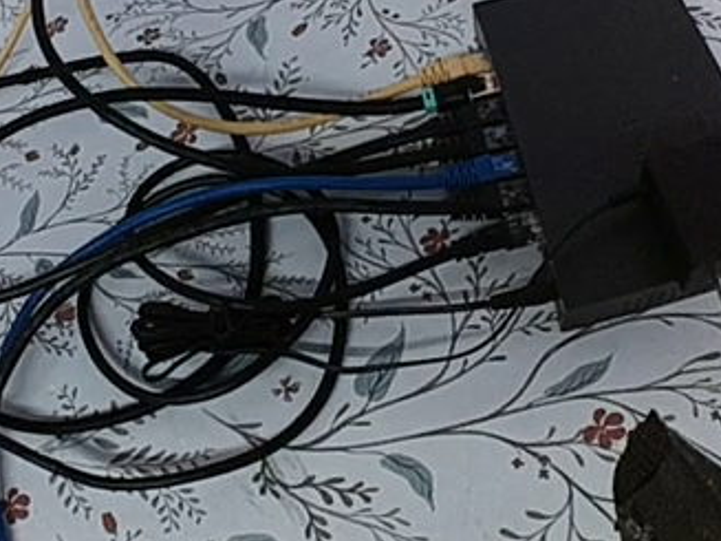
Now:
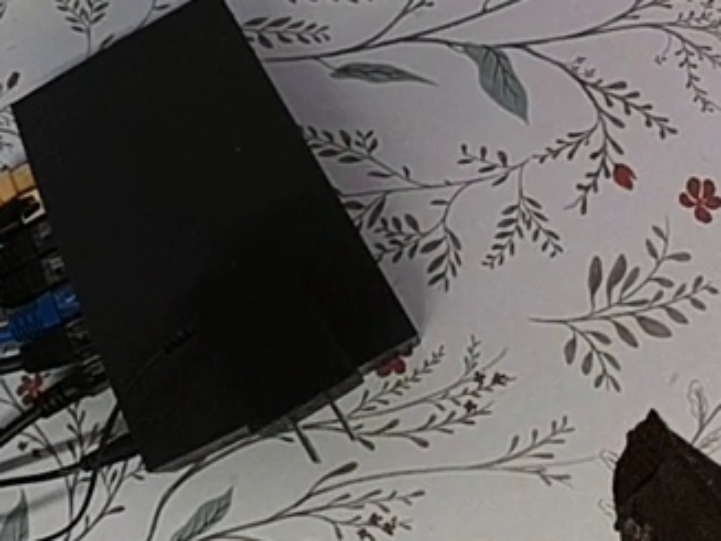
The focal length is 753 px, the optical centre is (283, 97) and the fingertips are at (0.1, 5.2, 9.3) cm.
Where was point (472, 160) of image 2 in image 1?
out of view
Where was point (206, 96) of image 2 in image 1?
[650, 35]
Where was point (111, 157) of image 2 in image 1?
[567, 60]
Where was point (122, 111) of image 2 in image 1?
[578, 29]
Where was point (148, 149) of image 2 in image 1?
[601, 61]
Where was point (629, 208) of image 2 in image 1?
out of view
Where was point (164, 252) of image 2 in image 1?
[609, 138]
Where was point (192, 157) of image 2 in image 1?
[638, 75]
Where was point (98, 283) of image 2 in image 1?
[545, 151]
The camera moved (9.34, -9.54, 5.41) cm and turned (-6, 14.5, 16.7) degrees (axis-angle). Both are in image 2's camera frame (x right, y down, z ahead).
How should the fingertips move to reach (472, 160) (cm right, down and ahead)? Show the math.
Same point in image 1: out of view, so can't triangulate
Depth by eye ≈ 27.3 cm
Right of the camera = (x - centre x) · depth / focal length = (472 - 283) · 27.3 / 753 = 6.9 cm
Down from the camera = (y - centre y) · depth / focal length = (160 - 97) · 27.3 / 753 = 2.3 cm
From the fingertips = (right, down, depth) - fingertips = (6.9, 2.3, 27.3) - (0.1, 5.2, 9.3) = (6.8, -2.9, 18.0) cm
Between the fingers? no
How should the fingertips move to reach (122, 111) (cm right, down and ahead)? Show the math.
Same point in image 1: (578, 29)
Lens distortion: too large to triangulate
Depth by eye ≈ 28.5 cm
Right of the camera = (x - centre x) · depth / focal length = (122 - 283) · 28.5 / 753 = -6.1 cm
Down from the camera = (y - centre y) · depth / focal length = (111 - 97) · 28.5 / 753 = 0.5 cm
From the fingertips = (right, down, depth) - fingertips = (-6.1, 0.5, 28.5) - (0.1, 5.2, 9.3) = (-6.2, -4.7, 19.2) cm
Between the fingers? no
